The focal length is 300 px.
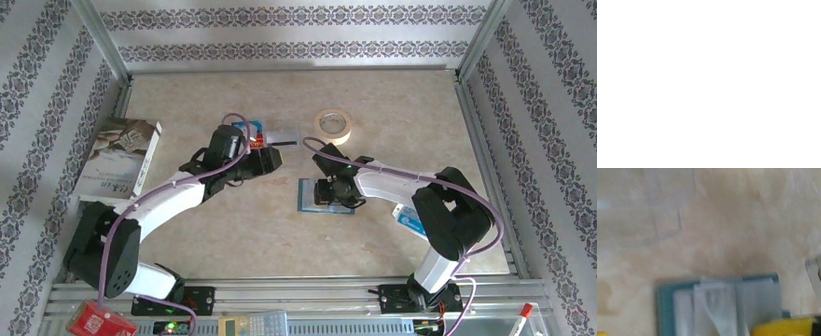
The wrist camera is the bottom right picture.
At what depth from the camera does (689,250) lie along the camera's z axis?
0.852 ft

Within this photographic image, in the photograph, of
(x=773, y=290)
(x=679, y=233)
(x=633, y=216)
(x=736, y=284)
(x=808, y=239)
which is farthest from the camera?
(x=808, y=239)

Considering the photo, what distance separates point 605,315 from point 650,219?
0.261 ft

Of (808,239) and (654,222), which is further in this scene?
(808,239)

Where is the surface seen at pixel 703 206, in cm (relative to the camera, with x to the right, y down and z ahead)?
(-0.5, -4.2, 27.6)

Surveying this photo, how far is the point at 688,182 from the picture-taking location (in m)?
0.266

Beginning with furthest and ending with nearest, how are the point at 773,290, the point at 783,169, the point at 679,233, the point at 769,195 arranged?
the point at 783,169 > the point at 769,195 > the point at 773,290 > the point at 679,233

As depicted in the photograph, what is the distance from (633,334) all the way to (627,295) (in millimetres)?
29

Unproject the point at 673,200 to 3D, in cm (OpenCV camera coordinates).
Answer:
(-3.0, -4.4, 25.2)

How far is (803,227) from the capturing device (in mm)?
404

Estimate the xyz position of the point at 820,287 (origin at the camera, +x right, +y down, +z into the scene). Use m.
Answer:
(0.076, 0.024, 0.208)

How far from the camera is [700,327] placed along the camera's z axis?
246 millimetres

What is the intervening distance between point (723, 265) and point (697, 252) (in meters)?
0.034

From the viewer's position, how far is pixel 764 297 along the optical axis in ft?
0.994

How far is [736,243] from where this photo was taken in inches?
11.99

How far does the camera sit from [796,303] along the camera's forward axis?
14.60 inches

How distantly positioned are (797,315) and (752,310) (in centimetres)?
10.7

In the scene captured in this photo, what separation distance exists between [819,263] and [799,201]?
0.701 ft

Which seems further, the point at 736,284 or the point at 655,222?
the point at 736,284

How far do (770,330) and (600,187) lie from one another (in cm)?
19.4

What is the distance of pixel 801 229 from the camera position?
398mm

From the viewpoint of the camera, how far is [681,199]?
0.259m
